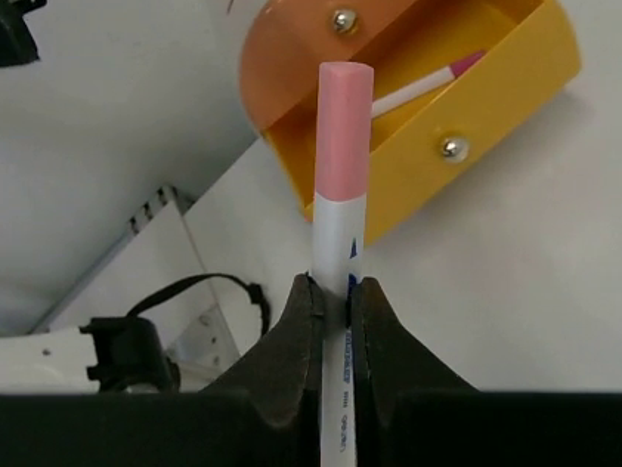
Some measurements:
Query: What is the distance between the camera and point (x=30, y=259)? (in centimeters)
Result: 86.2 centimeters
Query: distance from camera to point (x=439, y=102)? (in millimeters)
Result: 376 millimeters
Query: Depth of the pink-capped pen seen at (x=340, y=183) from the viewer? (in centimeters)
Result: 13.1 centimeters
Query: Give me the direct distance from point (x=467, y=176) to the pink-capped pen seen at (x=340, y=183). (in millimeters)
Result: 437 millimeters
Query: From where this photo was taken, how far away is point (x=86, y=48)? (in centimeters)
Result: 69.4 centimeters
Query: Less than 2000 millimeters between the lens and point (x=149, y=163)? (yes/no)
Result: yes
